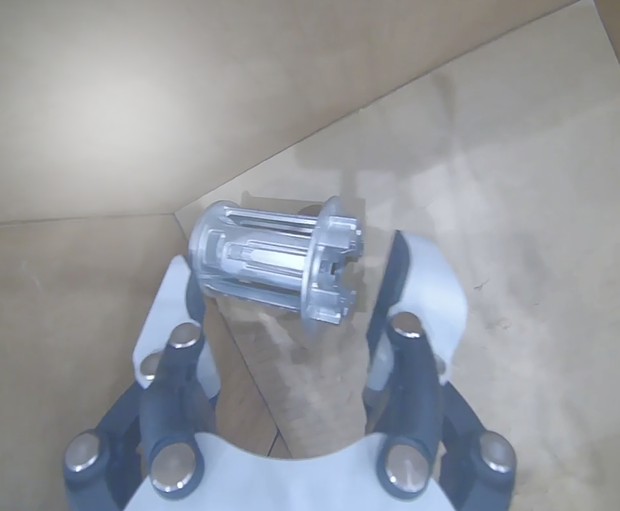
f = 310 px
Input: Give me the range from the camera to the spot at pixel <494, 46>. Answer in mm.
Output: 133
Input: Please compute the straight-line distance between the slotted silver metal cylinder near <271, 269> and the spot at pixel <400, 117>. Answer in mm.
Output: 97
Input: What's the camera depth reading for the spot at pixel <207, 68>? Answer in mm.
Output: 73
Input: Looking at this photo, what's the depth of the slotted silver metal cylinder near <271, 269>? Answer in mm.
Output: 112
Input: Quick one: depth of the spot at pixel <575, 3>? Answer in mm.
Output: 122
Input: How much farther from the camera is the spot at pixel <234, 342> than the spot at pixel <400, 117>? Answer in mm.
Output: 36
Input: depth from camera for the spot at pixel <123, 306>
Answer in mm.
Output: 123
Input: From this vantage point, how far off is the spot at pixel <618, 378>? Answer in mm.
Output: 147
